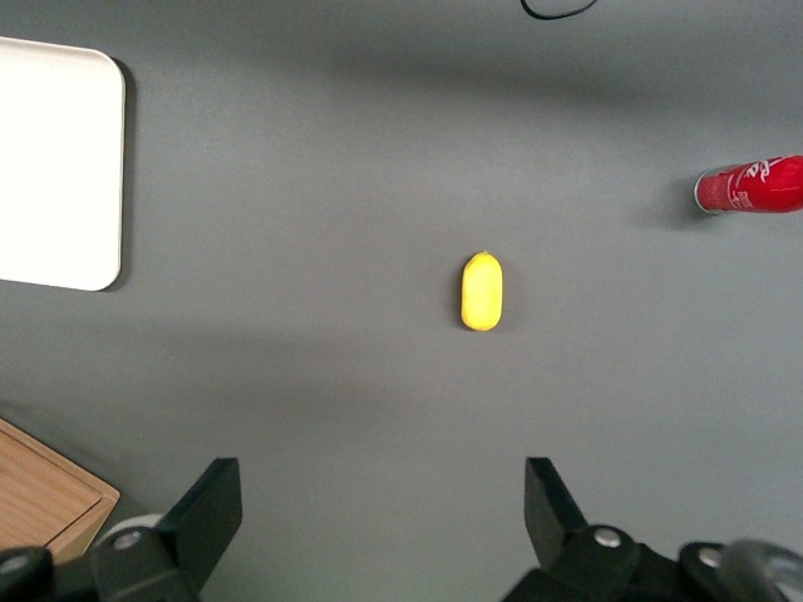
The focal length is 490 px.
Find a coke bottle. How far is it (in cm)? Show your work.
Location: (753, 184)
Edges: (747, 164), (748, 213)
Size in the image = √((748 - 747)² + (213 - 164)²) = 49 px
True size ≈ 4.7 cm
Depth = focal length × true size / size in the image = 490 × 4.7 / 49 = 47.0 cm
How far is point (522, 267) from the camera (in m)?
0.559
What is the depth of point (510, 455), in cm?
59.9
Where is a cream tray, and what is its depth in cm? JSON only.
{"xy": [57, 164], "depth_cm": 54.4}
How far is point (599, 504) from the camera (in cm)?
61.0
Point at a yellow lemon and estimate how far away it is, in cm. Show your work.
Location: (482, 292)
Edges: (481, 251), (481, 331)
Size in the image = 331 - 251 = 80 px
True size ≈ 8.8 cm
Depth = focal length × true size / size in the image = 490 × 8.8 / 80 = 53.9 cm
